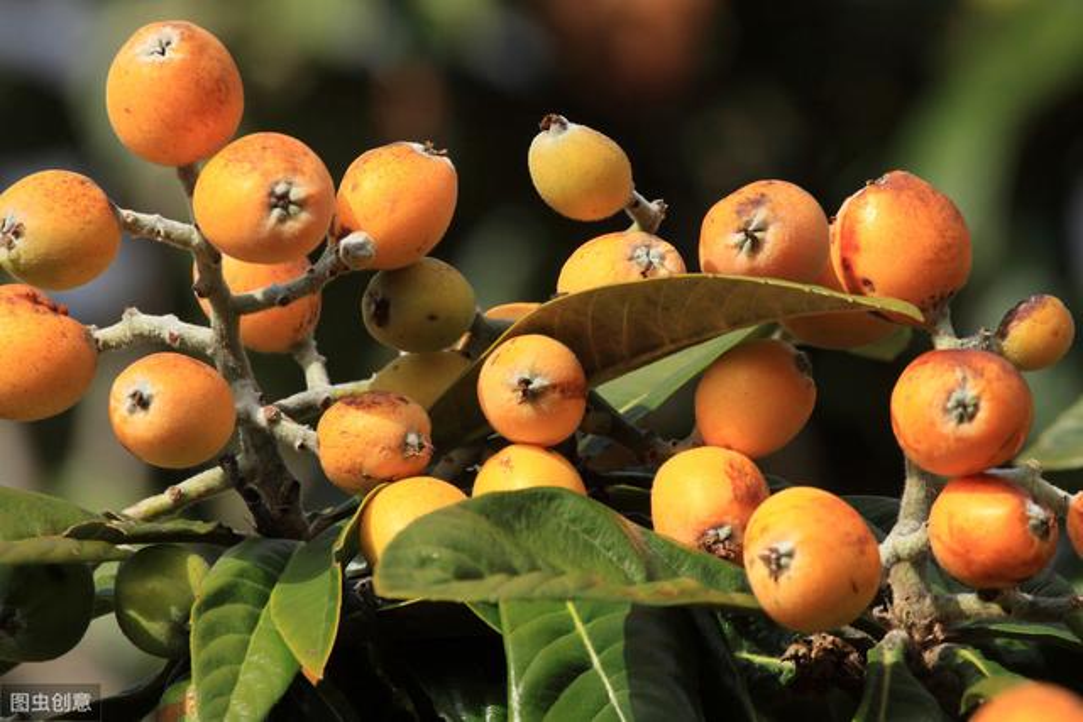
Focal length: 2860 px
<question>Taking depth into account, what's the distance between the loquat fruit at pixel [902, 242] and the surface at [393, 408]?</question>
<answer>Approximately 5.3 inches.</answer>
<question>How far back from the lens is the green leaf at pixel [647, 328]?</question>
<answer>Approximately 29.2 inches.</answer>
<question>Checking: how far is the fruit stem at pixel [252, 423] from the surface at [256, 584]?</question>
<answer>Approximately 1.8 inches.</answer>
<question>i need the depth for the fruit stem at pixel [252, 423]</question>
<answer>Approximately 29.1 inches.</answer>
<question>Calculate the distance from the surface at [263, 217] to the green leaf at pixel [647, 328].</question>
<answer>Approximately 4.1 inches.</answer>
<question>Has the surface at [256, 584] got more than 50 inches of space between it and the camera?</question>
<answer>No.</answer>
<question>Tell me the distance from the viewpoint to the loquat fruit at pixel [902, 242].</question>
<answer>Approximately 28.2 inches.</answer>
